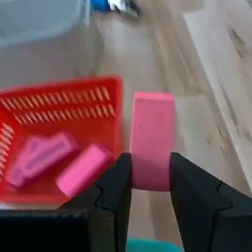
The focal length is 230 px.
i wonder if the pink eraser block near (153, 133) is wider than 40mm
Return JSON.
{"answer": false}

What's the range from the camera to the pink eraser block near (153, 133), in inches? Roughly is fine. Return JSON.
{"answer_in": 4}

